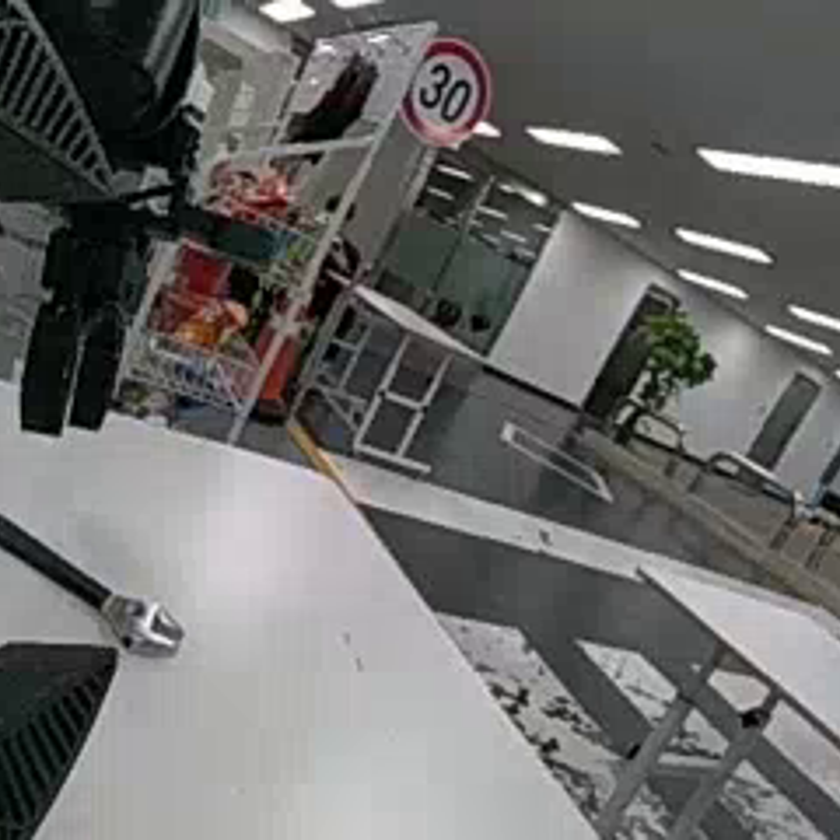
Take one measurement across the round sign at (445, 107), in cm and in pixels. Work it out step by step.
Real size ≈ 43.0 cm
Endpoints: (429, 143), (471, 51)
Size in pixels = sqrt((471 - 429)^2 + (143 - 51)^2) = 101 px
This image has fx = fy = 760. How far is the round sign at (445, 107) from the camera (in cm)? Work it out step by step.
Distance from the camera = focal length * real size / size in pixels = 760 * 43.0 / 101 = 323.6 cm
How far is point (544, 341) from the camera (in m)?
6.351
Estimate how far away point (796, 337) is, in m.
6.485
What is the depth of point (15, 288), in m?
3.889
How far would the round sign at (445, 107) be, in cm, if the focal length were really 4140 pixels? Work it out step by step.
Distance from the camera = focal length * real size / size in pixels = 4140 * 43.0 / 101 = 1762.6 cm
